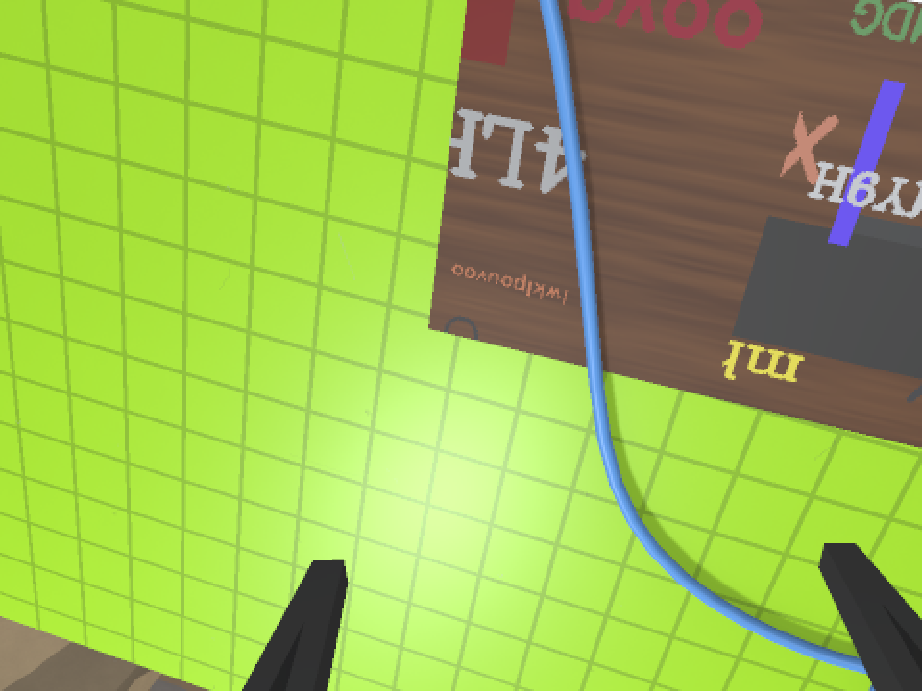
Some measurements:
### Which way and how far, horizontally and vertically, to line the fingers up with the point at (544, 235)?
left by 0.1 cm / up by 1.4 cm

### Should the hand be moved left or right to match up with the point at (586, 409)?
right

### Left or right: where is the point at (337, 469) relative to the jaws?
left

